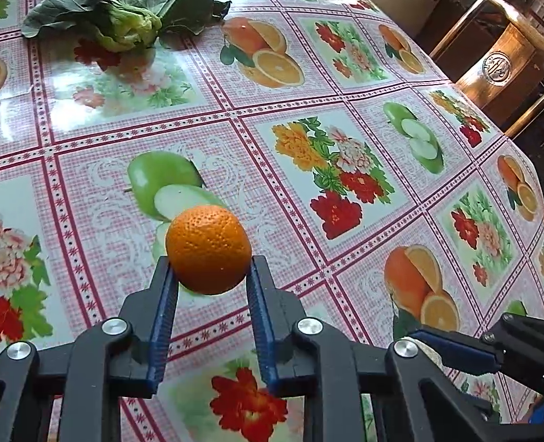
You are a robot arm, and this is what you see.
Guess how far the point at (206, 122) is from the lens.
201 millimetres
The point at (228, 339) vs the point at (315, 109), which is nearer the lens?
the point at (228, 339)
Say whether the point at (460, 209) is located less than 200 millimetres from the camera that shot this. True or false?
false
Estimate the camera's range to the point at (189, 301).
147 millimetres
